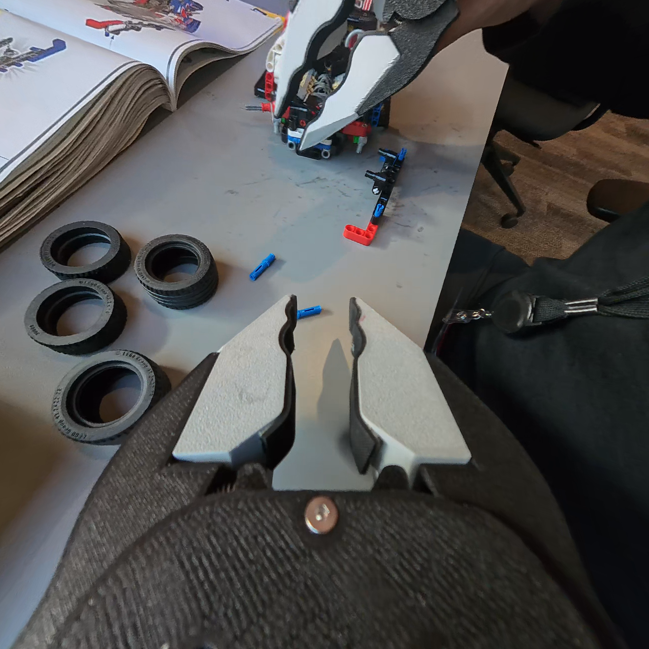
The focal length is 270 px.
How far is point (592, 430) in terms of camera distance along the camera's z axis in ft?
0.473

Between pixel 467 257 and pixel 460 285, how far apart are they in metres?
0.055

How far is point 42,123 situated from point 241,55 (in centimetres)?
24.5

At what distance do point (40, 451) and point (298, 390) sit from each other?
0.126 metres

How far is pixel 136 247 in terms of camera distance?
186 millimetres

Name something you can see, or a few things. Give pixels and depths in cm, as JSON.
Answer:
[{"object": "booklet", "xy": [105, 70], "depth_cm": 19.8}, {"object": "model", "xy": [296, 122], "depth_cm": 23.4}]

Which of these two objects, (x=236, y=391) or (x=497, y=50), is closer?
(x=236, y=391)

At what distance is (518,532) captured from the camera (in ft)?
0.167

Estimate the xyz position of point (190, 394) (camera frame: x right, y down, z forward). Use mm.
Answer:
(-39, 20, 78)

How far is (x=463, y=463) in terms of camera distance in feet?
0.203

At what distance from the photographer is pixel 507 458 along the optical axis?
0.206ft

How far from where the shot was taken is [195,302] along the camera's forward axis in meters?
0.168

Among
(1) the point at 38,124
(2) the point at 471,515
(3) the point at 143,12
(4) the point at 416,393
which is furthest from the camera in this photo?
(3) the point at 143,12

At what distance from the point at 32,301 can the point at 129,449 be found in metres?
0.144

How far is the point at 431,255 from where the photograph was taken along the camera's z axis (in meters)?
0.224

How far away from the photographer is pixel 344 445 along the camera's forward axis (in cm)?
15.2

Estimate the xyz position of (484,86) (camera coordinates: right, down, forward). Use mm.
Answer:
(220, -327, 374)

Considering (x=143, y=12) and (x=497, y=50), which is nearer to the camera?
(x=497, y=50)
